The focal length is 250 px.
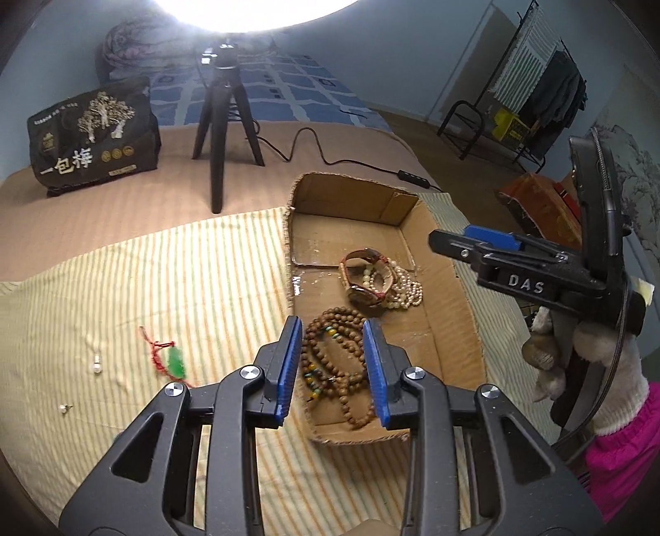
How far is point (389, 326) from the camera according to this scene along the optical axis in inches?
10.18

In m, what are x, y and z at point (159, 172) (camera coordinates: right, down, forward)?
(-0.259, -0.132, 0.302)

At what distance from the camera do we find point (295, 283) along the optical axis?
25.6 cm

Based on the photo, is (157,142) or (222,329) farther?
(157,142)

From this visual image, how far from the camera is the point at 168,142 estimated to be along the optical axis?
0.344m

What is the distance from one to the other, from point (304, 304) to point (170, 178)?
0.880 feet

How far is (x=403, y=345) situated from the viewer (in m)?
0.248

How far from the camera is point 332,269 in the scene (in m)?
0.279

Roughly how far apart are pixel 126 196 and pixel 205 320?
0.226 metres

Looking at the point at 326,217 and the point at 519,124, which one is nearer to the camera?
the point at 326,217

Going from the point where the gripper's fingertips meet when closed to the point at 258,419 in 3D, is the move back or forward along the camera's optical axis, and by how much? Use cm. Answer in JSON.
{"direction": "back", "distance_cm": 6.4}

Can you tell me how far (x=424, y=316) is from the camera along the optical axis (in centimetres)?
28.0

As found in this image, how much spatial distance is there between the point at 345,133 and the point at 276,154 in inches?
7.56

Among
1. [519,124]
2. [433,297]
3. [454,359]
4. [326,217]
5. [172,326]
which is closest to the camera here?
[172,326]

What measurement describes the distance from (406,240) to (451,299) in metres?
0.112

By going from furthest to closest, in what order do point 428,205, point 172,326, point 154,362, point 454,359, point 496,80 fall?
point 496,80 > point 428,205 > point 454,359 > point 172,326 > point 154,362

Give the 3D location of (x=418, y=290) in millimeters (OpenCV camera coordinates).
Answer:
(107, 36, 295)

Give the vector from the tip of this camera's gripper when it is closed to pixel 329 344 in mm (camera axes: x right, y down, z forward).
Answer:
(-1, 44, 97)

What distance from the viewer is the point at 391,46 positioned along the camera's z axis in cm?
120.0

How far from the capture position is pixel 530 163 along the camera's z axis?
215.3 centimetres

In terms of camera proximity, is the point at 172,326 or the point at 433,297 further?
the point at 433,297

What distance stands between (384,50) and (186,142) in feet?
5.178

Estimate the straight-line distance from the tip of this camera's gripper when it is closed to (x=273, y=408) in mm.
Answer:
66

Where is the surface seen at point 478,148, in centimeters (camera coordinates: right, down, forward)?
(136.0, -102.9, 188.6)

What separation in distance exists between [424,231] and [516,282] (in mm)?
198

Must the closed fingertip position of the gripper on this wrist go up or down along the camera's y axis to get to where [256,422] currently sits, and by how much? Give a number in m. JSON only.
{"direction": "down", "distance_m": 0.018}

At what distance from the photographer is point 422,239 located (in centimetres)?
30.7
